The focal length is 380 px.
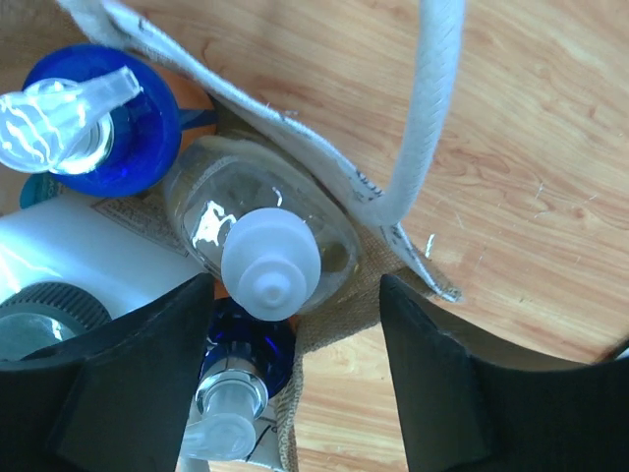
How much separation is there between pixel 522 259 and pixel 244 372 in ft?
0.921

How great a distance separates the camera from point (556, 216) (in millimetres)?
324

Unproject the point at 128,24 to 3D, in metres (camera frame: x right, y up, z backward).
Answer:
(-0.058, 0.066, -0.119)

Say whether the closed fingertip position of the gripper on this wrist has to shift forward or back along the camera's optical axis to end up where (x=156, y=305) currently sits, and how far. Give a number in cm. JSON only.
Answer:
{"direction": "back", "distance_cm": 4.1}

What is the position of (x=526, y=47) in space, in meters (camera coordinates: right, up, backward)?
(0.158, 0.137, -0.279)

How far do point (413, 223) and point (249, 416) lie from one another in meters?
0.214

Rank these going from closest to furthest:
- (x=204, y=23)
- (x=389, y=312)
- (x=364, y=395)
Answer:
1. (x=389, y=312)
2. (x=204, y=23)
3. (x=364, y=395)

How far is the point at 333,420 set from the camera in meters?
0.361

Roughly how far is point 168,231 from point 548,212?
305 millimetres

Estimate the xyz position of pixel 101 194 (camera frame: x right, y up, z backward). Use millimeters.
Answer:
(-79, 15, -144)

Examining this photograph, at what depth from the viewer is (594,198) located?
32.2cm

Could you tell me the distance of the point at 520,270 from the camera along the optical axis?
0.336 metres

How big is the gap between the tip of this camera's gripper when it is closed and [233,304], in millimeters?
39

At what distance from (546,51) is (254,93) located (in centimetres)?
21.9

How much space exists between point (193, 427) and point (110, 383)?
7.1 centimetres

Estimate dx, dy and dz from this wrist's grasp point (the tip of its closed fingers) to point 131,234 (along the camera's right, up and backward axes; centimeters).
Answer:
(-6.9, 1.9, -0.9)

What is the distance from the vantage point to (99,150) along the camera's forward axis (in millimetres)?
116

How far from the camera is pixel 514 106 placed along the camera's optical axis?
291mm

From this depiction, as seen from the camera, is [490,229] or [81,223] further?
[490,229]

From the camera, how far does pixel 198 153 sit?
150 mm

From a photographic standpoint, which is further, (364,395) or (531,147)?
(364,395)

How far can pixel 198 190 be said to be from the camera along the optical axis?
0.466ft

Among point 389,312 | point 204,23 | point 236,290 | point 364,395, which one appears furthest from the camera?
point 364,395

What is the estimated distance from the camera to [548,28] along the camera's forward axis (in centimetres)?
27.6

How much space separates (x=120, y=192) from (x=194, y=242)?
34 millimetres

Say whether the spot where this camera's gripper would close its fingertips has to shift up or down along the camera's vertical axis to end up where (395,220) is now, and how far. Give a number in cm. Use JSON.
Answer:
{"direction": "up", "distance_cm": 2.4}

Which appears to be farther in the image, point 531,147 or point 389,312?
point 531,147
